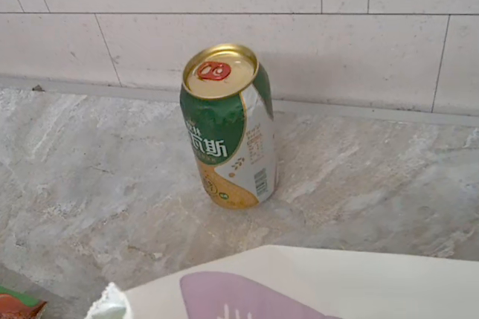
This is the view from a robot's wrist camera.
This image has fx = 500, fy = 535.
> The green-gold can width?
approx. 6.1 centimeters
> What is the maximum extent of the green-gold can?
approx. 11.9 centimeters
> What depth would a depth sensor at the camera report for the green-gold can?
approx. 33.7 centimeters
